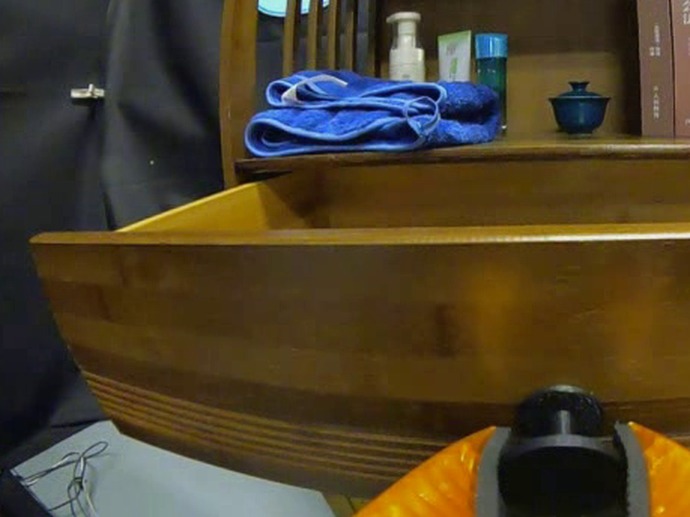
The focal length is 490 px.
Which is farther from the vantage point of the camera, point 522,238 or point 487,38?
point 487,38

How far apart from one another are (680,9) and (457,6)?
33.2 centimetres

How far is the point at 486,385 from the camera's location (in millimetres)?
156

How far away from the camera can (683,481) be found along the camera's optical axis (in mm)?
85

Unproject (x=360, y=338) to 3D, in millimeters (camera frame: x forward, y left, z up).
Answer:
(170, -4, -31)

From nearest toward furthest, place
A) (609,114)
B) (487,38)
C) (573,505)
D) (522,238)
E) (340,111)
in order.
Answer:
1. (573,505)
2. (522,238)
3. (340,111)
4. (487,38)
5. (609,114)

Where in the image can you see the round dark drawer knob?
[559, 447]

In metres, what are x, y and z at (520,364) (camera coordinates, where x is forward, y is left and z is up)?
(0.150, -0.055, -0.040)

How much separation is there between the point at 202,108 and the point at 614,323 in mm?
1237

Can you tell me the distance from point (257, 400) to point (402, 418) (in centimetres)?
6.4

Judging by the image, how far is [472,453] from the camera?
0.414ft

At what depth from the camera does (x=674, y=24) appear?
368 millimetres

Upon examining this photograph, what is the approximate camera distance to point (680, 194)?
347mm

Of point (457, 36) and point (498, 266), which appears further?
point (457, 36)

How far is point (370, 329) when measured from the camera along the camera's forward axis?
167mm

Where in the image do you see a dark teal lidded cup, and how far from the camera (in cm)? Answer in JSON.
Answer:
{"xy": [579, 107], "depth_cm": 48.2}

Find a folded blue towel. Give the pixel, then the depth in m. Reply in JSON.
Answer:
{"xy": [373, 111], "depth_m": 0.357}

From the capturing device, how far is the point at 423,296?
15.6 centimetres

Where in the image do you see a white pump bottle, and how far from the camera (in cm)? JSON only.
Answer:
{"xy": [408, 47], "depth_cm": 55.5}

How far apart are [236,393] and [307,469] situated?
47mm

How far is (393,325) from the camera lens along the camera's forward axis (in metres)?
0.16

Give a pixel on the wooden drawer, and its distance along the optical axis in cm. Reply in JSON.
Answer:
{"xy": [564, 320], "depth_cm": 14.0}
